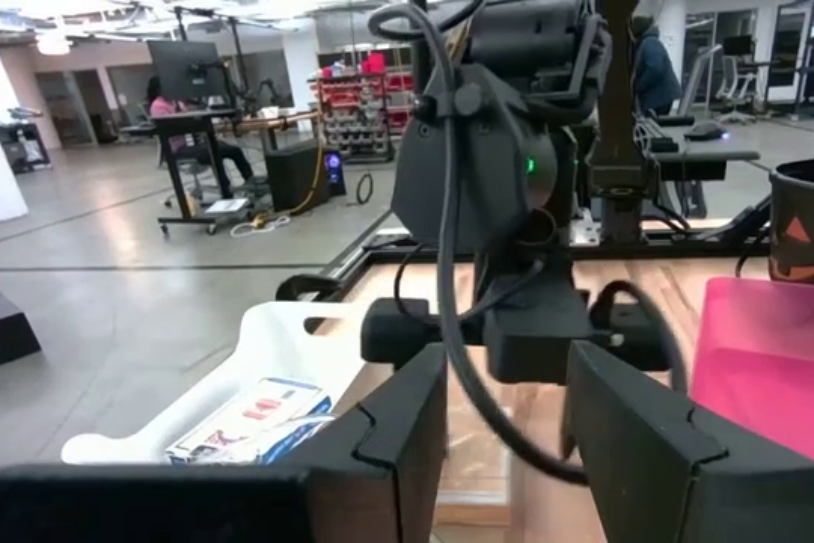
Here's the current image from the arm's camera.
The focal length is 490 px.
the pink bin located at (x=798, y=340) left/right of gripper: Right.
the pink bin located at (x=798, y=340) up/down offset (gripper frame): Down by 5.6 inches.
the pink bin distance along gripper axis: 11.2 inches.
